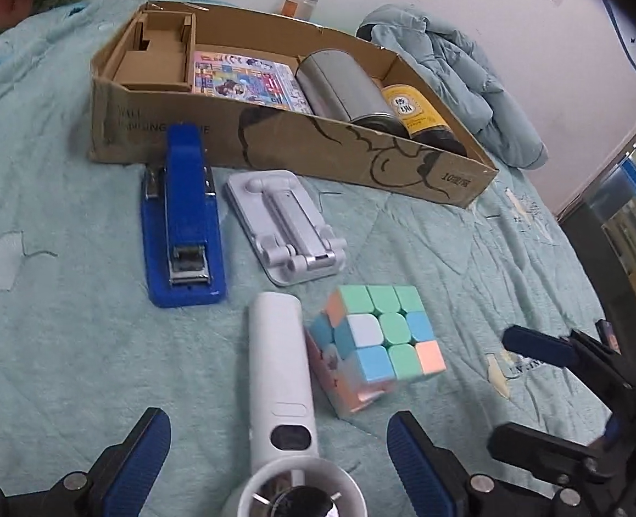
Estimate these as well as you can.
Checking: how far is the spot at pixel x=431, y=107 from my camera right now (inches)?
13.5
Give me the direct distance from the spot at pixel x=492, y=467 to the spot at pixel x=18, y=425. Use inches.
12.7
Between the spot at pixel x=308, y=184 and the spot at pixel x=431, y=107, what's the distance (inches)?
7.1
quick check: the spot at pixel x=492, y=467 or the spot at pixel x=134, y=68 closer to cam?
spot at pixel x=492, y=467
